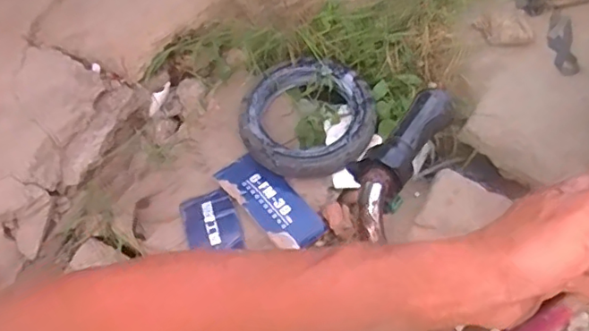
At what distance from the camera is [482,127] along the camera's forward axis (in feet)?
5.340

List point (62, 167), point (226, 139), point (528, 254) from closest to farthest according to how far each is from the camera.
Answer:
point (528, 254) < point (62, 167) < point (226, 139)

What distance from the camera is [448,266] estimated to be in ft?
1.075

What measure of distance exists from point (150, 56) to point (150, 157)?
0.925ft

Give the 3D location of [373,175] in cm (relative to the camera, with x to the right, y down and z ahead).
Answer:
(7.0, 0.9, 50.9)

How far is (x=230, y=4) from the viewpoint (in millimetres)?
1675

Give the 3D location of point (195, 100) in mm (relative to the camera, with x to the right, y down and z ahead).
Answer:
(-292, -192, 1695)

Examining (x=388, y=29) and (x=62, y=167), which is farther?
(x=388, y=29)

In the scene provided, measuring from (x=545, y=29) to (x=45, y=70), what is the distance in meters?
1.428

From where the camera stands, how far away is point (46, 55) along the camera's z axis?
1608 mm

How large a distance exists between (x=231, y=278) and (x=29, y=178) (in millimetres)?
1294

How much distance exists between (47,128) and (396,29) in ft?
3.280

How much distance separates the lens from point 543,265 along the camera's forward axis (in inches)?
12.52

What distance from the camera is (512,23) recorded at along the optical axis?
1.662 metres

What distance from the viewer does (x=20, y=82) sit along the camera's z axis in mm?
1585

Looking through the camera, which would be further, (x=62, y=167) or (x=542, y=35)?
(x=542, y=35)

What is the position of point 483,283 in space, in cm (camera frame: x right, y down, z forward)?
(10.7, 6.6, 32.4)

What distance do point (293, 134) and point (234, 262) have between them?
126.4 cm

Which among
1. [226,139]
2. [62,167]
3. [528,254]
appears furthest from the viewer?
[226,139]

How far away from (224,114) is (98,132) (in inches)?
13.80

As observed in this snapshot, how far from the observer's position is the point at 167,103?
1.689 m

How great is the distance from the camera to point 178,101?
1.695 metres

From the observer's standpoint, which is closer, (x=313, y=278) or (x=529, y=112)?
(x=313, y=278)
